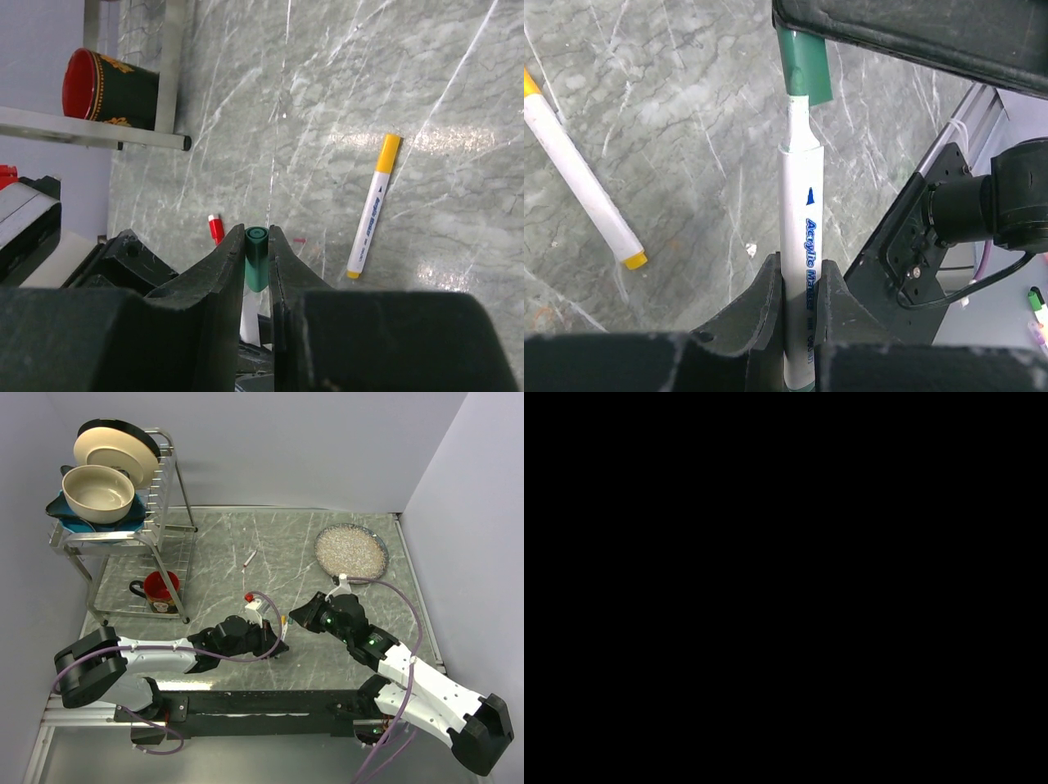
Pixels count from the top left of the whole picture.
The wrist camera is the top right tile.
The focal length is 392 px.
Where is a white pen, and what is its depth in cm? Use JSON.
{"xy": [801, 229], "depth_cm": 10.9}
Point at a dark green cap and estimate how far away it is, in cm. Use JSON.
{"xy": [805, 68], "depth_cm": 9.5}
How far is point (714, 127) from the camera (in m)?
0.25
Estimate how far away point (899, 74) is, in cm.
40.8
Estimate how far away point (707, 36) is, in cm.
25.4
